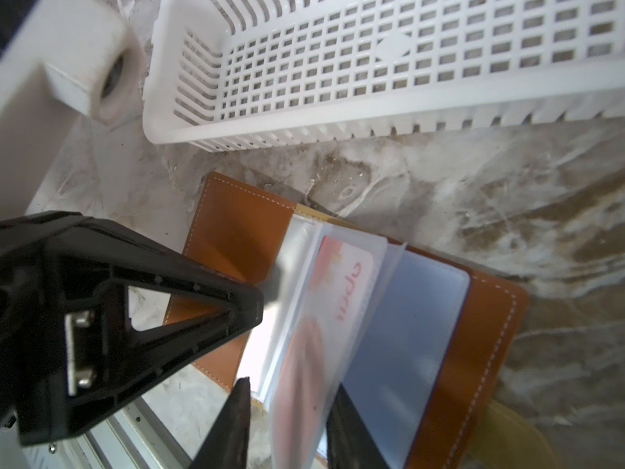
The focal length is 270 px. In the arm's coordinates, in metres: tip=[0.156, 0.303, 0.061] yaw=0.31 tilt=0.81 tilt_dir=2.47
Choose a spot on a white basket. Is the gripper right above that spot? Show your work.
White basket: at (267, 72)
Going straight down, the gripper lands at: (295, 385)
Gap right in the picture ~ -0.033 m
Gap up in the picture ~ 0.160 m
Picture right, in the arm's axes = (cos(yaw), sin(yaw)) = (cos(0.31), sin(0.31)) = (0.952, 0.305)
Picture up, in the arm's axes = (-sin(yaw), cos(yaw)) = (-0.305, 0.952)
Move = gap right * picture right + gap up * picture up = -0.033 * (0.952, 0.305) + 0.160 * (-0.305, 0.952) = (-0.080, 0.142) m
New position = tip + move = (0.156, 0.303) + (-0.080, 0.142) = (0.076, 0.445) m
Distance to move = sqrt((-0.080)**2 + 0.142**2) = 0.163 m
Lined up (within 0.02 m)? 0.163 >= 0.02, so no
